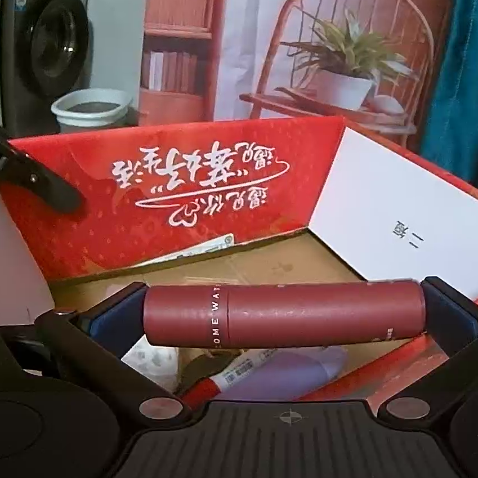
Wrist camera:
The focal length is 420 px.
Say the depth of the maroon tube.
Answer: 0.122 metres.
0.009 metres of clearance, enough for the maroon tube?
Answer: No.
Quick one: depth of the box?
Answer: 0.406 metres.
